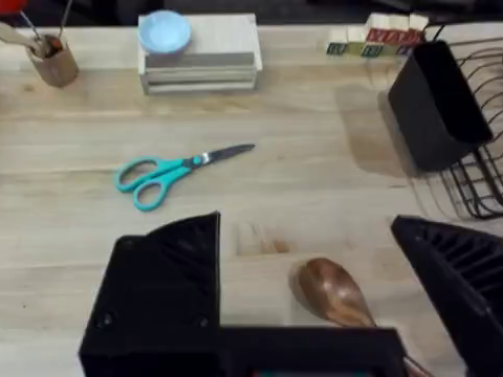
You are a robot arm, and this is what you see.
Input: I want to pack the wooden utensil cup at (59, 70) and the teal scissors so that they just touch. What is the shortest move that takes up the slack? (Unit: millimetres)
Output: 177 mm
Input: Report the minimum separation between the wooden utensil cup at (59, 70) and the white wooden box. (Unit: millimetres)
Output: 102 mm
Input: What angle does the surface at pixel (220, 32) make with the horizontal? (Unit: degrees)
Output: 1°
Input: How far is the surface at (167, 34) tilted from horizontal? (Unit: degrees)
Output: 0°
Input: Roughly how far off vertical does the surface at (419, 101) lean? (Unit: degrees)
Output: 7°
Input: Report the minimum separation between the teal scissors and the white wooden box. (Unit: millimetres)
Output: 97 mm
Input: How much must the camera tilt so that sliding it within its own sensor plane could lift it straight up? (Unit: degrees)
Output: 67°
